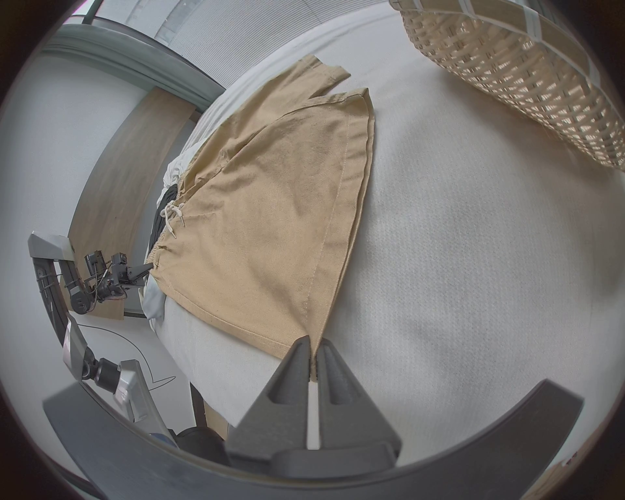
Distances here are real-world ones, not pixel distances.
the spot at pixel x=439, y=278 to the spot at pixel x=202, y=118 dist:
1474 millimetres
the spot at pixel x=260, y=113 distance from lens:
256 millimetres
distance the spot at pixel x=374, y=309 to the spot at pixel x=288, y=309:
64 millimetres
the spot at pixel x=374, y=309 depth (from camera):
99 millimetres
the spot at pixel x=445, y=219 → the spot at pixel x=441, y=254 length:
21 millimetres
